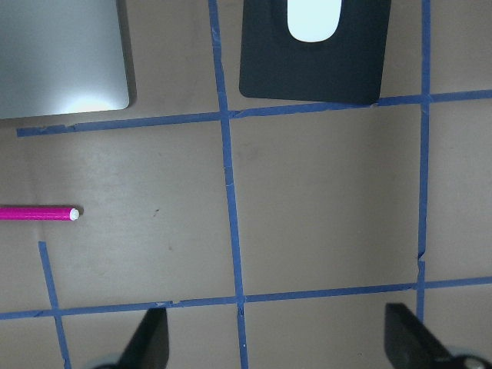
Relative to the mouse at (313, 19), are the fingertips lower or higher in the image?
lower
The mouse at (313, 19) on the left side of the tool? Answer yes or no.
no
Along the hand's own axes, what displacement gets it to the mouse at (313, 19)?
right by 5.7 centimetres, up by 21.4 centimetres, forward by 25.3 centimetres
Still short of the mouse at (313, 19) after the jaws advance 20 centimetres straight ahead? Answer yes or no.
yes
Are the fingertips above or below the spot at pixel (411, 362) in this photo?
above
